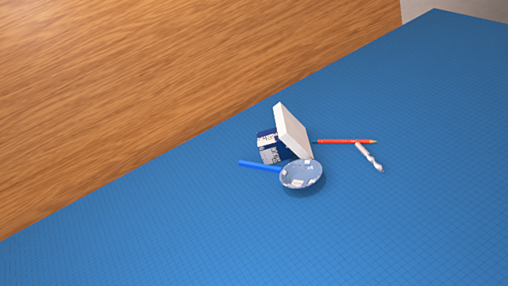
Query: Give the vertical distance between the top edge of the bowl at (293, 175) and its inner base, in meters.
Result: 0.017 m
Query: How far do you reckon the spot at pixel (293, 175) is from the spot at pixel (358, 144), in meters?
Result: 0.148 m
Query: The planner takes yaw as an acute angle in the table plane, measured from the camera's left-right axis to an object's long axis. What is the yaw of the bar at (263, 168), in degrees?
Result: 33 deg
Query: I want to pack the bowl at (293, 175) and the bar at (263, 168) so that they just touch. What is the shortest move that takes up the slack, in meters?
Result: 0.019 m
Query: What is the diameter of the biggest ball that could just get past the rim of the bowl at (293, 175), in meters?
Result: 0.078 m
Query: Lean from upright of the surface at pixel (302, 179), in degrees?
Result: 90 deg
